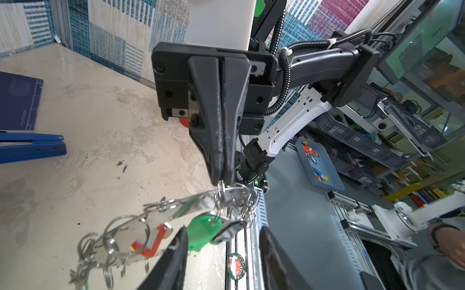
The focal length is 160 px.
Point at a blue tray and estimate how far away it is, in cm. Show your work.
Location: (335, 184)
Opposite edges: (304, 138), (330, 189)
Size in pixels = sqrt((330 - 304)^2 + (189 - 138)^2) = 57 px
True size ≈ 28.9 cm
Distance from the camera = focal length * true size / size in pixels = 160 * 28.9 / 57 = 81.1 cm
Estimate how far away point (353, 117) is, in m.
0.668
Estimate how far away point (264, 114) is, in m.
0.165
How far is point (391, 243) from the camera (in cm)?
72.3
